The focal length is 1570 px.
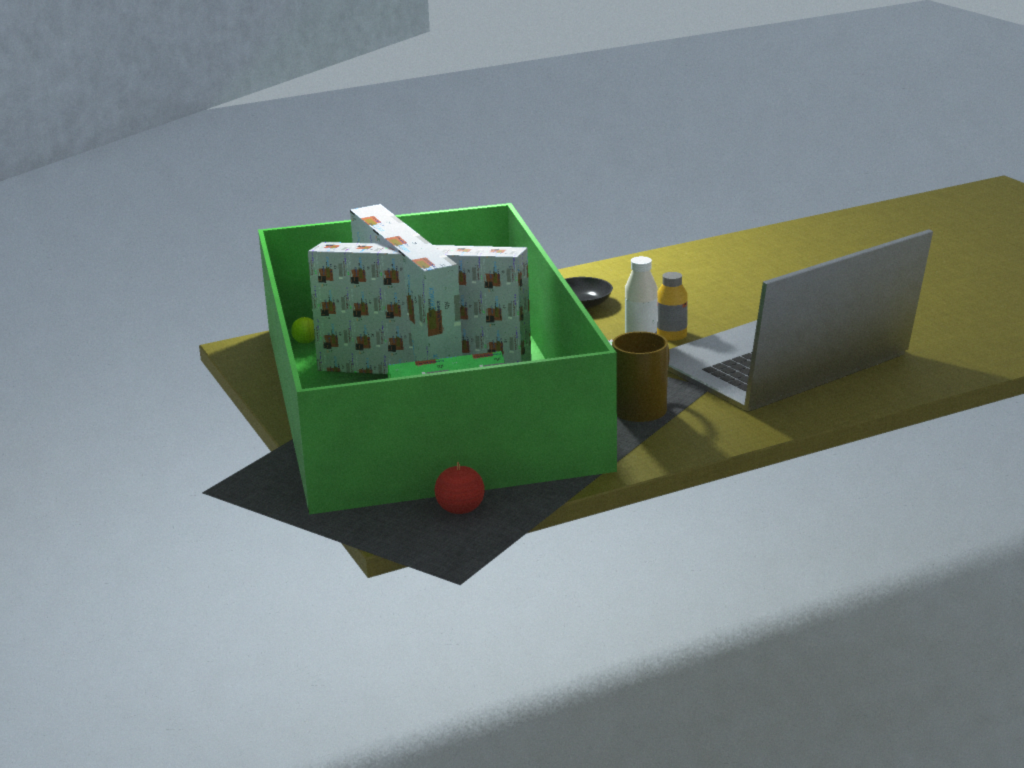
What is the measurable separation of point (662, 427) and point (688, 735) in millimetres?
774

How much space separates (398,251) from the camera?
2237 millimetres

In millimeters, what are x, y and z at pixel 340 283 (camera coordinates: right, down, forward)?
(-247, -145, 2268)

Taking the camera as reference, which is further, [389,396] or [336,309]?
[336,309]

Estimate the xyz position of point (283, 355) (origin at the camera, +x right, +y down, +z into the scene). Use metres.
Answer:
(-0.308, -0.038, 2.115)

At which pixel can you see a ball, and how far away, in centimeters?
(303, 330), 241.3 centimeters

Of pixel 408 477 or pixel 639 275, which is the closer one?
pixel 408 477

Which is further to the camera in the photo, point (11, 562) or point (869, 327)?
point (11, 562)

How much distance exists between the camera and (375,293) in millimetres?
2258

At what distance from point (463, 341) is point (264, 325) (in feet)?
7.29

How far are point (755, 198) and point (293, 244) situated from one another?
3.03m

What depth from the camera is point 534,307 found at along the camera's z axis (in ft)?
7.83

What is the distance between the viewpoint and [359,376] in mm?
2323

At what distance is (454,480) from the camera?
1.93 m

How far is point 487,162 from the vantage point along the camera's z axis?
5.67m

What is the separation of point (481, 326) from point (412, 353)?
0.12 meters

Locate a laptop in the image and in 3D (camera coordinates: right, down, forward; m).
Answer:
(814,327), at (0.419, -0.078, 2.178)

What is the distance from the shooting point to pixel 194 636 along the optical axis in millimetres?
3011

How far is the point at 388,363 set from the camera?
228.8 cm
